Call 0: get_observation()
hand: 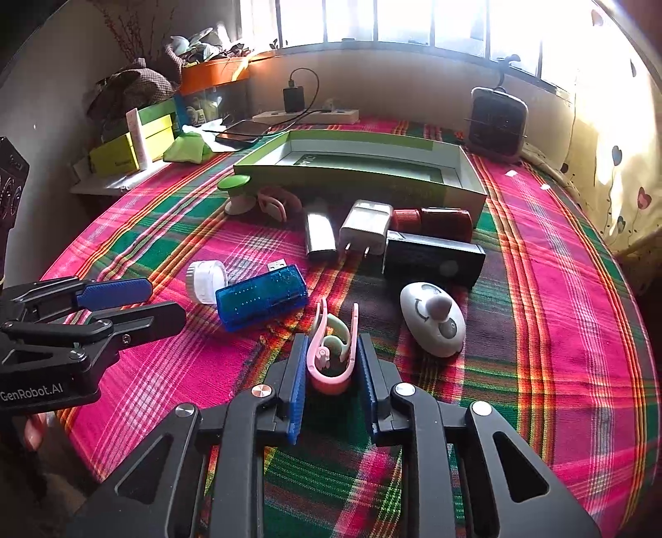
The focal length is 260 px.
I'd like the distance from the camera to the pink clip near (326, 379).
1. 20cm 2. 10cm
2
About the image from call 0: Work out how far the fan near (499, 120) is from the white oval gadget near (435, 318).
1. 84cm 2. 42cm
2
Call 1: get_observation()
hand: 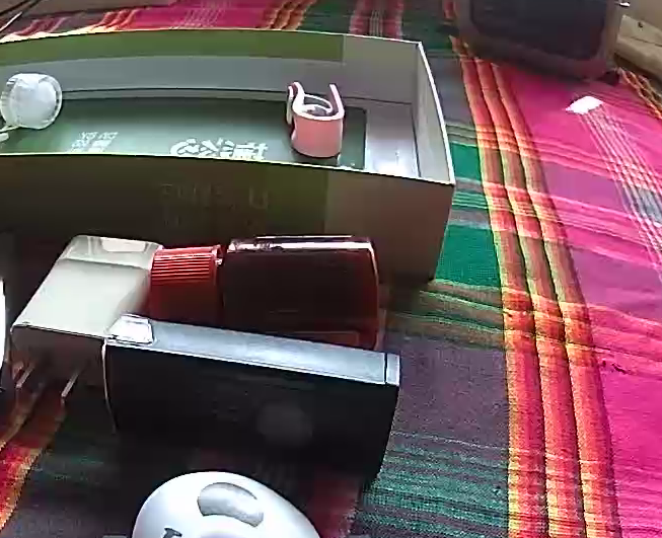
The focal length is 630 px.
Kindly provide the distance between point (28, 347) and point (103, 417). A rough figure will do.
3cm
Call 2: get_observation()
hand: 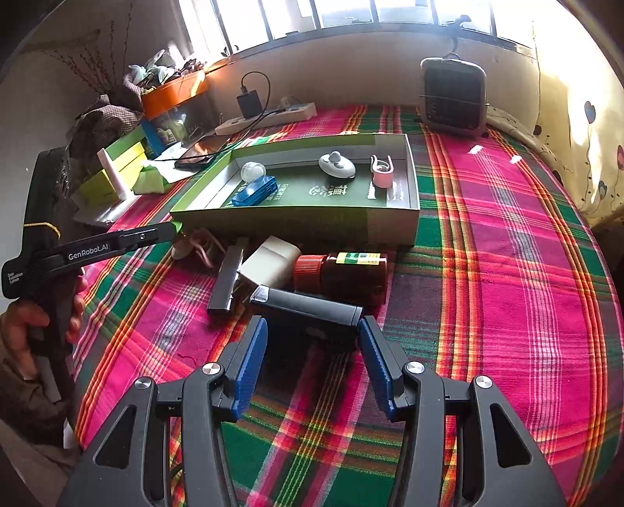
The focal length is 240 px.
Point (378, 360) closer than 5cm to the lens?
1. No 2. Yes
1
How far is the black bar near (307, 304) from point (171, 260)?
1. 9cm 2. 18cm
2
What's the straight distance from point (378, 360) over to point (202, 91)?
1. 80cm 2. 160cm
1
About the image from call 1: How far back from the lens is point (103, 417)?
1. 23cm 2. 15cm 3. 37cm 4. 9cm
2
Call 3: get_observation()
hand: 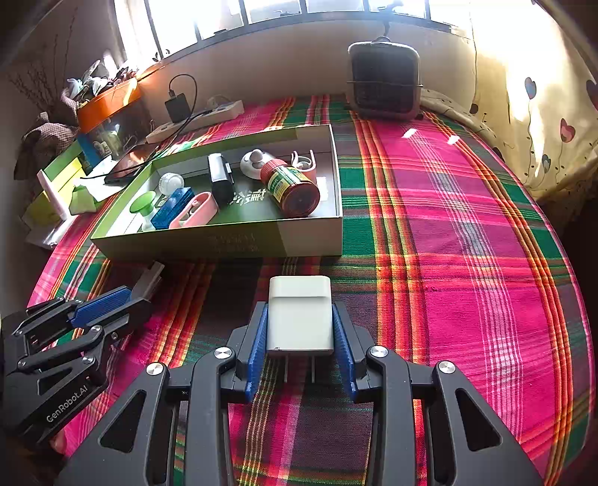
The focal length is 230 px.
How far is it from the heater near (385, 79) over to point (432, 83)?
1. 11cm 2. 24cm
2
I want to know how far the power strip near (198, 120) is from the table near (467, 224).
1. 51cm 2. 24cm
1
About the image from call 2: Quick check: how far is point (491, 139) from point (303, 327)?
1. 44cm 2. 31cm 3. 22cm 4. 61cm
1
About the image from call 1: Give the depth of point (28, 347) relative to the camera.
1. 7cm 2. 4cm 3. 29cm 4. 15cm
4
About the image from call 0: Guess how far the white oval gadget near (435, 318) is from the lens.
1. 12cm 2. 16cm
1
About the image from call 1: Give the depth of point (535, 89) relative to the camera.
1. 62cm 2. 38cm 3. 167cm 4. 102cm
2
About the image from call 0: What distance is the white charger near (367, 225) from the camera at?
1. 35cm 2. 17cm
2
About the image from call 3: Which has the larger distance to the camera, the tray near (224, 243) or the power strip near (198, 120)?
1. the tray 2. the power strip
2
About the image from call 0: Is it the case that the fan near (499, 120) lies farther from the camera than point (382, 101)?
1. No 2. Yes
1
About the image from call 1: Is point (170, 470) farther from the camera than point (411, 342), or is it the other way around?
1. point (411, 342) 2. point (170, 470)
1
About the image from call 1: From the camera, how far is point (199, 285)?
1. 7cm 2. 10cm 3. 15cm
3
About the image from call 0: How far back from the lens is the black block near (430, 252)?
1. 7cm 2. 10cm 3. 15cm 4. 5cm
3
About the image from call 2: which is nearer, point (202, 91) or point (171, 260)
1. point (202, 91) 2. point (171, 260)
2
